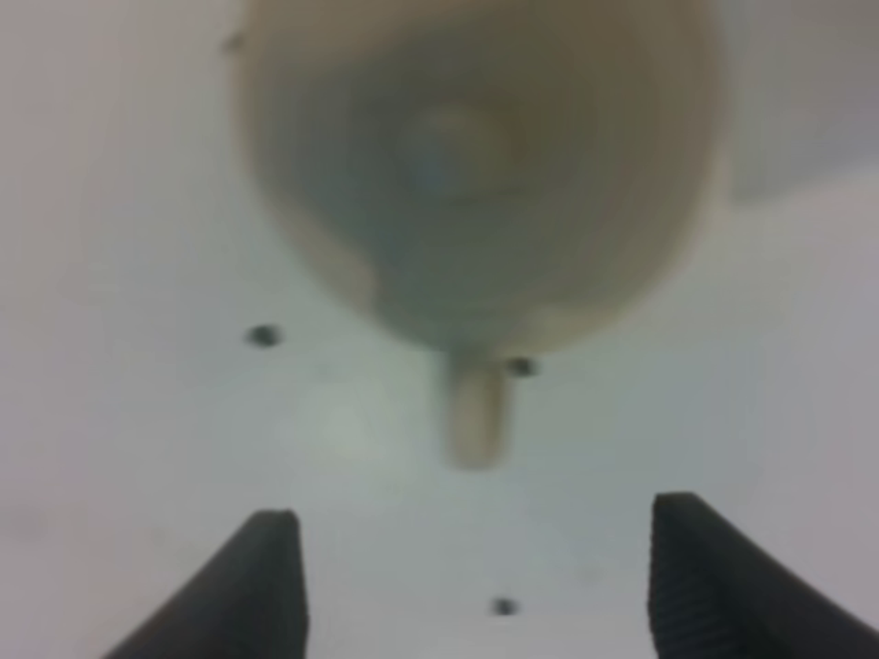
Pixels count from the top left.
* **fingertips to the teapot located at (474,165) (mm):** 115
